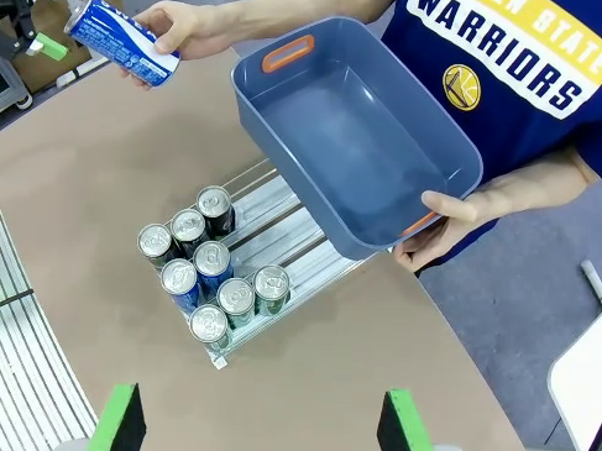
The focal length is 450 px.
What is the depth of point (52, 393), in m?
0.838
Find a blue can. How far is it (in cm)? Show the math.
Pixel: (211, 256)
Edge pixels: (207, 243), (220, 284)
Span in the image = sqrt((220 - 207)^2 + (284 - 243)^2) = 43 px
Physical span: about 6.1 cm
Depth = focal length * physical span / span in the image = 450 * 6.1 / 43 = 63.8 cm
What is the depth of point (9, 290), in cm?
89.6
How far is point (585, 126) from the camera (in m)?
0.421
